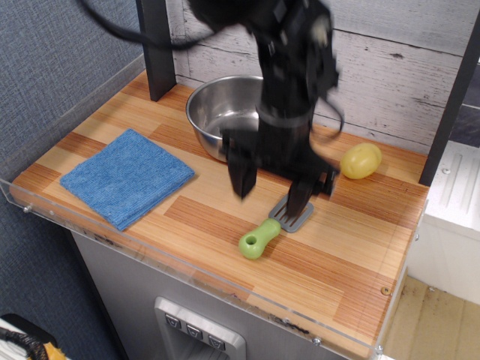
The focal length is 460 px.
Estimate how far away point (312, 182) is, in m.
0.357
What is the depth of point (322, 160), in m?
0.354
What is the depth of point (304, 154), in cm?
35.8
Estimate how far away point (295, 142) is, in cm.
34.0
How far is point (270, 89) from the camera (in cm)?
31.5
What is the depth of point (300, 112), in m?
0.321
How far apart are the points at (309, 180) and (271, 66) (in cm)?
10.0
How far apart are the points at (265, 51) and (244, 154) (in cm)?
9.8
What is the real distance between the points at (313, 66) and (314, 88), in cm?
2.1
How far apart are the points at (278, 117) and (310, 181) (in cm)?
6.7
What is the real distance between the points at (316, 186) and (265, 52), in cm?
11.0
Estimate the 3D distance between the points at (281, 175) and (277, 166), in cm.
0.8
